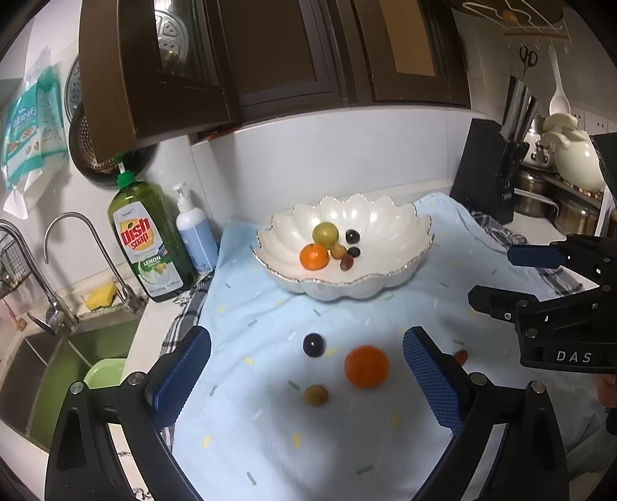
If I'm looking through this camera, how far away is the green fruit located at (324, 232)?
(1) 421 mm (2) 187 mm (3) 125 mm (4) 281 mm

(1)

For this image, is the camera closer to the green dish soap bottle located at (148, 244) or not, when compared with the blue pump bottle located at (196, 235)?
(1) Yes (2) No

(1)

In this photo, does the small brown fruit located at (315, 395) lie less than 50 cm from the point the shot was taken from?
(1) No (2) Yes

(2)

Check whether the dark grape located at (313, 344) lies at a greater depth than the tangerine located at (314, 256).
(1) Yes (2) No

(2)

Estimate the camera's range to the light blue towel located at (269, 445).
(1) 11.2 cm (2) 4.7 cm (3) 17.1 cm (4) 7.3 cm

(3)

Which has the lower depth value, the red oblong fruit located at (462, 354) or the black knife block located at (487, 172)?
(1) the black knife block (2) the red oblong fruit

(2)

